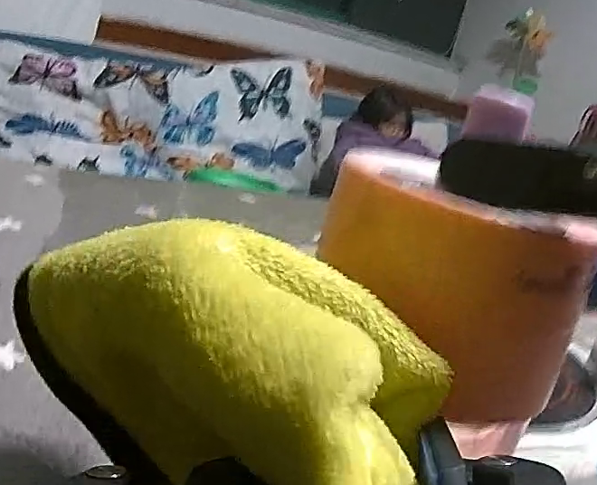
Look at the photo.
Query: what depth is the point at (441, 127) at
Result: 266.8 cm.
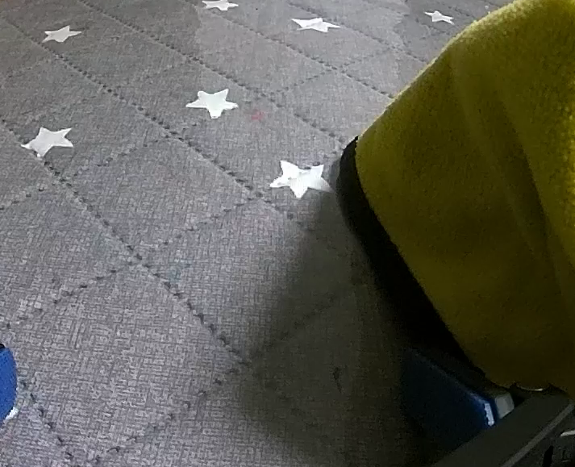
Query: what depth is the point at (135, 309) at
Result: 18.1 cm.
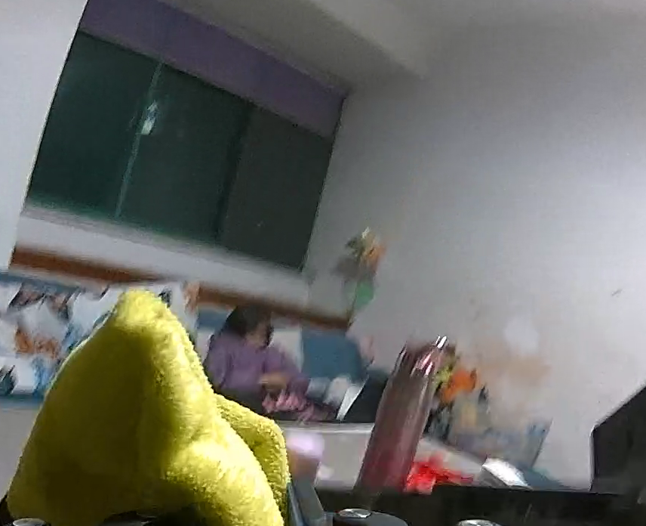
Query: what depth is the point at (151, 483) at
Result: 9.9 cm.
